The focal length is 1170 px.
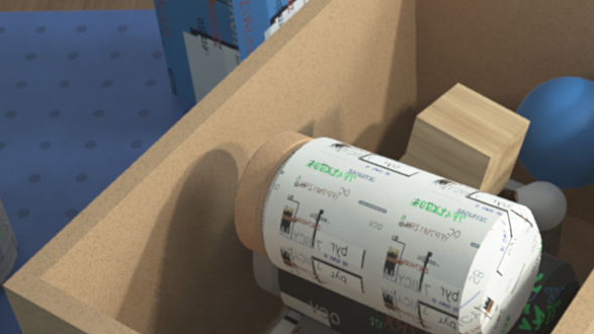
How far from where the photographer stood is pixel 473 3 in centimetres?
61.9

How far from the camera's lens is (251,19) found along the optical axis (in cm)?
70.9

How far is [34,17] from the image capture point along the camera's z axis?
2.821 feet

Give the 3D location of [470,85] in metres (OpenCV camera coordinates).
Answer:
(0.098, -0.046, 0.660)

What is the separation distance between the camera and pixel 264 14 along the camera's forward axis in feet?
2.360

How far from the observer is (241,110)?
1.752 ft

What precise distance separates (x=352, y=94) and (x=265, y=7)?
12.2cm

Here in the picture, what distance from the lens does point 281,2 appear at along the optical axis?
0.730m

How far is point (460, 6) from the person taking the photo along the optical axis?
2.054ft

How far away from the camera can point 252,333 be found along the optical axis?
628 millimetres

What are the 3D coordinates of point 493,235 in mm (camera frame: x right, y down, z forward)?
(74, 26, 435)

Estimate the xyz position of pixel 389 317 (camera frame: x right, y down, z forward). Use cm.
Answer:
(4.1, 6.7, 51.5)

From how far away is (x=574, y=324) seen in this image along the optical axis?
1.374 feet
